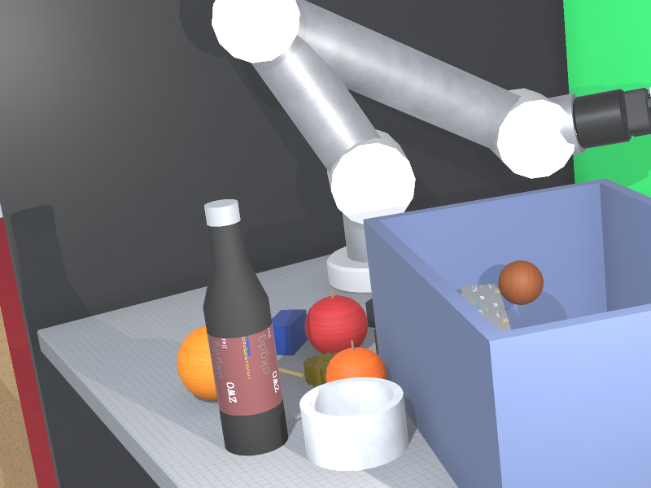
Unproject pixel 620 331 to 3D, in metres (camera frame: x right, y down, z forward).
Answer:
(0.206, 0.061, 0.794)

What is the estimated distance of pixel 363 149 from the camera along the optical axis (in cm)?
140.4

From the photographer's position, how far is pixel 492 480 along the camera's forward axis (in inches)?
32.58

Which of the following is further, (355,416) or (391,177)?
(391,177)

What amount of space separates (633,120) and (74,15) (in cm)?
72.6

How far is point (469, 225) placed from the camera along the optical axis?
45.18 inches

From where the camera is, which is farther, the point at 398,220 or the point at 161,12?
the point at 161,12

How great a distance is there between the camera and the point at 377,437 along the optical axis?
38.68 inches

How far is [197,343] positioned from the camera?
1.145 m

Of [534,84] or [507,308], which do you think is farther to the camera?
[534,84]

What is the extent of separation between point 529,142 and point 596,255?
0.354 meters

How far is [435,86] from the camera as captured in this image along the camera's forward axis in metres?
1.462

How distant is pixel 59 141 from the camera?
1.440m

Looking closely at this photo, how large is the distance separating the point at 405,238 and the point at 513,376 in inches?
14.47

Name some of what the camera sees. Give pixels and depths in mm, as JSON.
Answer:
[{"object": "block", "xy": [289, 331], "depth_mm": 1266}, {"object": "ball", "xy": [521, 282], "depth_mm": 1071}]

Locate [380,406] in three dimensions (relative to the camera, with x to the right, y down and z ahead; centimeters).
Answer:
(5.1, 15.0, 105.1)

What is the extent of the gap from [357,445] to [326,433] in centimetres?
2.9

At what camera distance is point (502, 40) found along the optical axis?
171.4 cm
